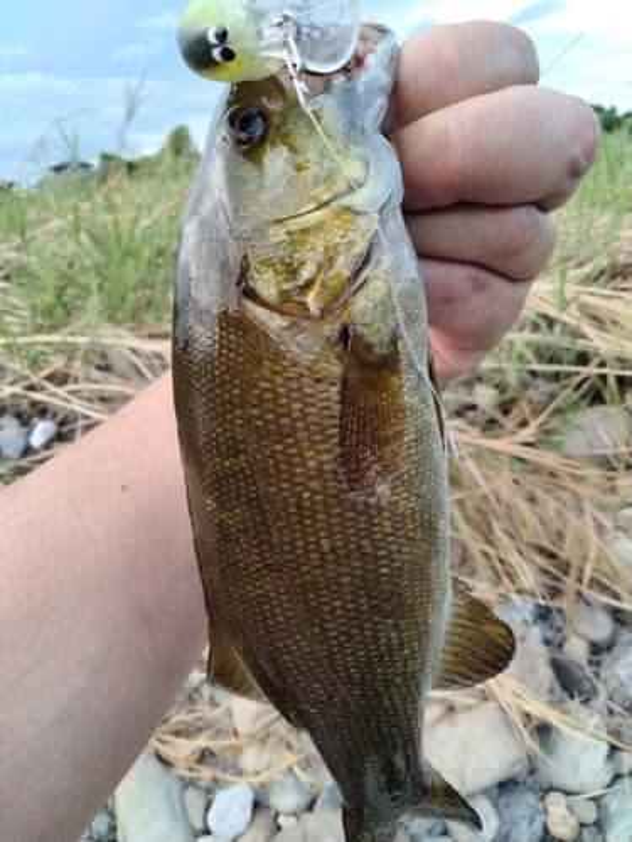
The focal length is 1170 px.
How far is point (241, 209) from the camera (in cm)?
53.1
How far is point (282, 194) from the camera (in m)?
0.53
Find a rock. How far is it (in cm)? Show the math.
Location: (476, 748)
Opposite edges: (423, 738), (526, 758)
Span in pixels = sqrt((526 - 423)^2 + (758 - 738)^2) = 105 px
True span ≈ 8.0 cm
Depth = focal length * true span / span in pixels = 1170 * 8.0 / 105 = 89.1 cm
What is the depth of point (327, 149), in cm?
52.7
